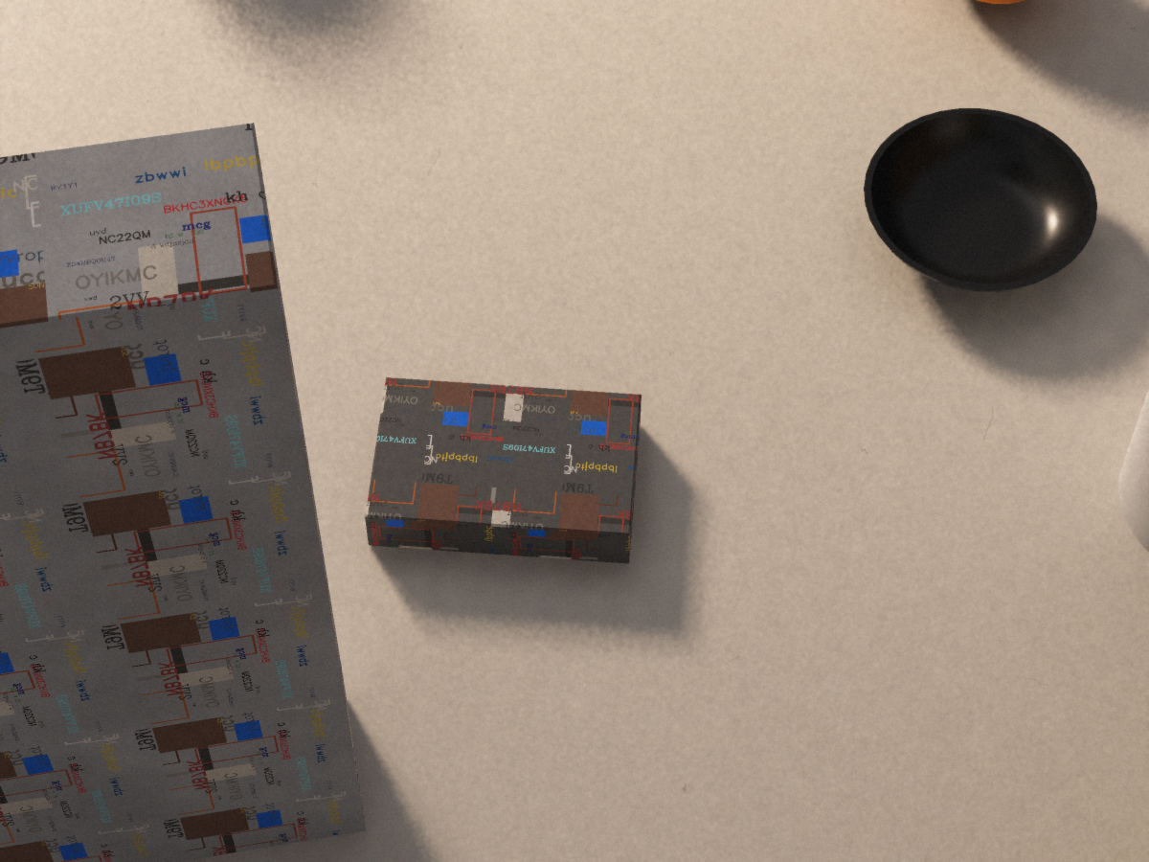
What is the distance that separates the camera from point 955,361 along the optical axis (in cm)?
98.9

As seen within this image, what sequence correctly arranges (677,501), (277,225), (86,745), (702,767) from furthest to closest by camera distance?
(277,225), (677,501), (702,767), (86,745)

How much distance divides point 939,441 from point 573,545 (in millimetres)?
154

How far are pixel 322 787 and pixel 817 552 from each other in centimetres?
21.8

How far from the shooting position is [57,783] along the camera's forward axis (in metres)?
0.804

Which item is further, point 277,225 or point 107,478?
point 277,225

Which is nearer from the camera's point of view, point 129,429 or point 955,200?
point 129,429

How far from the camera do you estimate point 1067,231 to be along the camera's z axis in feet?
3.317

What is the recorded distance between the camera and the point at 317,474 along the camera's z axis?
95.9 centimetres

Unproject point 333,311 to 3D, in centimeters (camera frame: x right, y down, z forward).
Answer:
(-9.8, -4.8, 100.2)

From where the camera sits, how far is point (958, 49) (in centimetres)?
108.2

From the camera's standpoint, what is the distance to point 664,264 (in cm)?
101.6

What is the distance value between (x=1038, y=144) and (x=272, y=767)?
16.84 inches

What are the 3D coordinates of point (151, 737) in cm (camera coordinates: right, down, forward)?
(-13.5, 9.8, 78.9)

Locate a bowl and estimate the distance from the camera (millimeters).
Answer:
(980,199), 1030 millimeters

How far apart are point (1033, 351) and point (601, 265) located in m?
0.179

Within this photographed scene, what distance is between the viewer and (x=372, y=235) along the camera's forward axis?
3.361 ft

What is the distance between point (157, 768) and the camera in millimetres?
807
